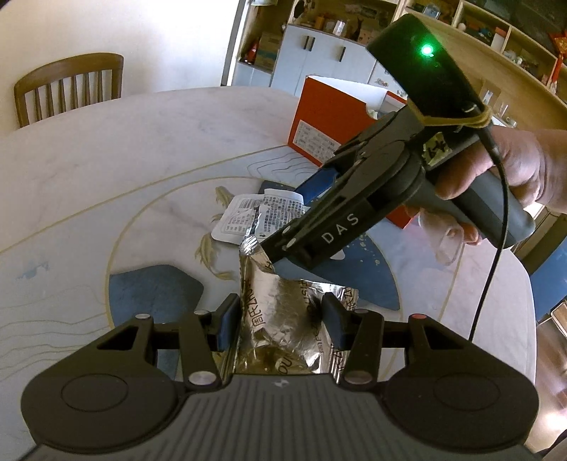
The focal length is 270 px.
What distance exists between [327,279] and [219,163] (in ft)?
0.62

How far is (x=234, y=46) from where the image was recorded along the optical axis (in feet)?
7.92

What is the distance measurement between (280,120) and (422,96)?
391mm

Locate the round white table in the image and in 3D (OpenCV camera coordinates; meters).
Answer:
[142, 142], at (-0.187, -0.129, 0.304)

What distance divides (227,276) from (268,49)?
9.599ft

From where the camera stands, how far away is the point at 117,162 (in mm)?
265

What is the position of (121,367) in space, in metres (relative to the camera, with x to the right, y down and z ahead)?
(-0.044, 0.035, 0.056)

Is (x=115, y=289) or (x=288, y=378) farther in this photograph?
(x=115, y=289)

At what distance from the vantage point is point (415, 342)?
0.07 metres

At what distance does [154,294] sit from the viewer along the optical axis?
174mm

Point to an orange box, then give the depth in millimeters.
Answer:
(325, 116), 316 millimeters

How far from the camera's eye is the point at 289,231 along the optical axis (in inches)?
6.32

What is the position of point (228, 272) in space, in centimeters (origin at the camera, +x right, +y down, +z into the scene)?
(-4.2, 2.7, 20.6)

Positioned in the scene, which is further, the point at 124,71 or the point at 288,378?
the point at 124,71

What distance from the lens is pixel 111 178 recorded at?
0.24 meters

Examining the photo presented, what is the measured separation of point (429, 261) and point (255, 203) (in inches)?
8.31

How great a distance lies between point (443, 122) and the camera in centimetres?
10.0

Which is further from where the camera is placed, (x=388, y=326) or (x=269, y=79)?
(x=269, y=79)

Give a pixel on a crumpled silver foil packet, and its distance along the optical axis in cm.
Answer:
(276, 308), 13.1 cm

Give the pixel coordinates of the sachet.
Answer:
[244,216]

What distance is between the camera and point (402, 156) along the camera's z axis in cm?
11.6
